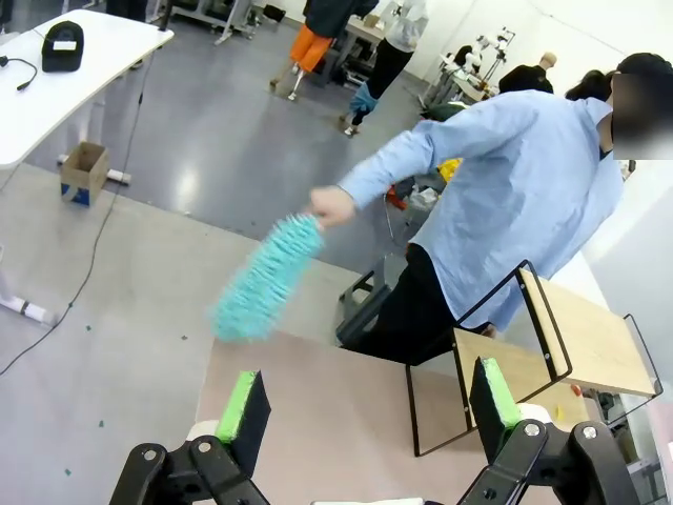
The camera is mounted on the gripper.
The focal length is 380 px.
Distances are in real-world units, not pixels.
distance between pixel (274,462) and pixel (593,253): 220 cm.
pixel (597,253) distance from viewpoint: 191 cm.
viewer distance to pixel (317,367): 69 cm.
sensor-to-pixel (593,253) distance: 195 cm.
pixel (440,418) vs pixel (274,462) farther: Pixel (440,418).
